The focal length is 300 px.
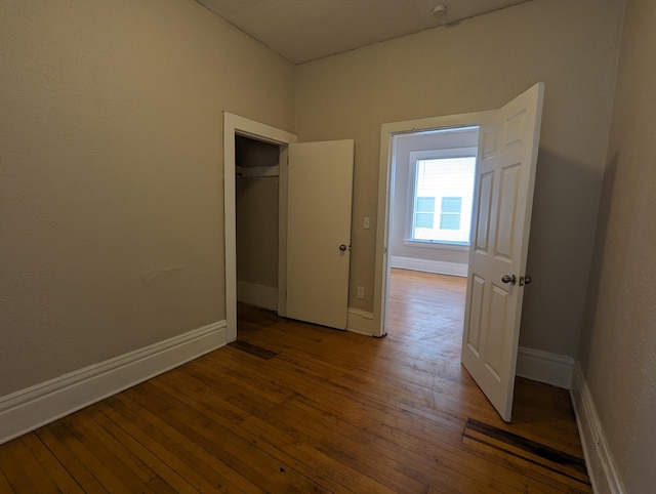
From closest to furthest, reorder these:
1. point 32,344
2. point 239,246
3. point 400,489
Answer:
point 400,489, point 32,344, point 239,246

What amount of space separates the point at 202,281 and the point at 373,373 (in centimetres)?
162

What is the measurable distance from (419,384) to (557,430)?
32.4 inches

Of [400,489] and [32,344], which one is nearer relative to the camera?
[400,489]

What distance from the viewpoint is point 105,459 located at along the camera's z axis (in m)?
1.53

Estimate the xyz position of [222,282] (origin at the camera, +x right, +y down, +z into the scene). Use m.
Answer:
(-0.96, 0.32, 2.79)

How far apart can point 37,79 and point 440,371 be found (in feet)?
10.6

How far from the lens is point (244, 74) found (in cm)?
279

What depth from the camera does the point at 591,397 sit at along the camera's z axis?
5.76 ft

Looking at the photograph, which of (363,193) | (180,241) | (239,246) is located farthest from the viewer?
(239,246)

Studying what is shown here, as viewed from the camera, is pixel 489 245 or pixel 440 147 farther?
pixel 440 147

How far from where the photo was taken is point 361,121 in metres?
3.02

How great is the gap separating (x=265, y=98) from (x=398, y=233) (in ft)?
14.9

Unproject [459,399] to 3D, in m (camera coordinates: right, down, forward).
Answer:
(0.91, 1.05, 2.10)

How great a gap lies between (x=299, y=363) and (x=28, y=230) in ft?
6.45

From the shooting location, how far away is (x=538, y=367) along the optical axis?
2.37m

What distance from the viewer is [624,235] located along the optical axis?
1.54 m

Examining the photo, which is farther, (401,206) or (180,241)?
(401,206)

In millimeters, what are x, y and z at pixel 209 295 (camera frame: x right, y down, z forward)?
(-1047, 430, 2688)

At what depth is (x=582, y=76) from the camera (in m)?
2.10

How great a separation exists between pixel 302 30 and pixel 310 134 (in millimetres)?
947

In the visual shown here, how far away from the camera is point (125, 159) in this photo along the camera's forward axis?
2014 millimetres

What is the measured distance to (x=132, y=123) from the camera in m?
2.03
